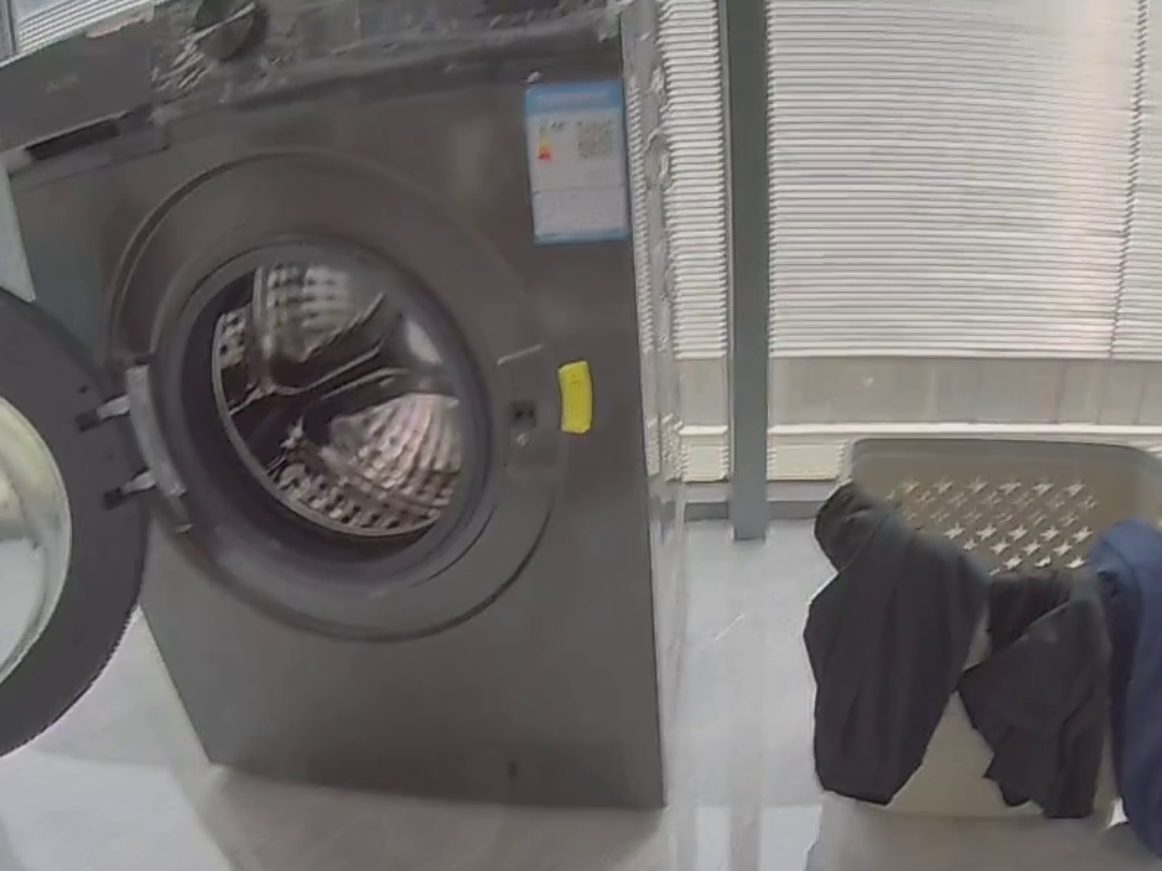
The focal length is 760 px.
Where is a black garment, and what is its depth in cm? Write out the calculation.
Pixel: (904, 600)
Endpoints: (806, 624), (957, 680)
Span in the image = √((957 - 806)² + (680 - 624)²) = 161 px
Real span ≈ 14.2 cm
Depth = focal length · real span / span in the image = 760 · 14.2 / 161 = 67.0 cm
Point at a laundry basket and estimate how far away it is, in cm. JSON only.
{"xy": [1022, 506], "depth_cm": 84.0}
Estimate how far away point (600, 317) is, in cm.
56.0
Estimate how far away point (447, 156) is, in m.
0.510
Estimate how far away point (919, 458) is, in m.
0.835
